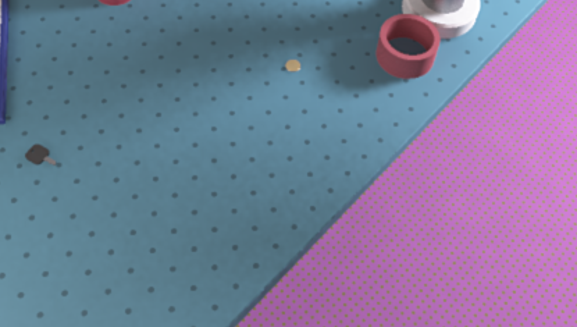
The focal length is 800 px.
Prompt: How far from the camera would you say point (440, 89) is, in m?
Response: 1.23

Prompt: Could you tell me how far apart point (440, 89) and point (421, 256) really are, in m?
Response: 0.72

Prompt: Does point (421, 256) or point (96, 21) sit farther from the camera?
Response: point (421, 256)

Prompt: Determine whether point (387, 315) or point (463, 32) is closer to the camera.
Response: point (463, 32)

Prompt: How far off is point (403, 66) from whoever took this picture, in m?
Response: 1.22

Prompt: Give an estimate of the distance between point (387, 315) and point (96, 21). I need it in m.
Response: 0.93

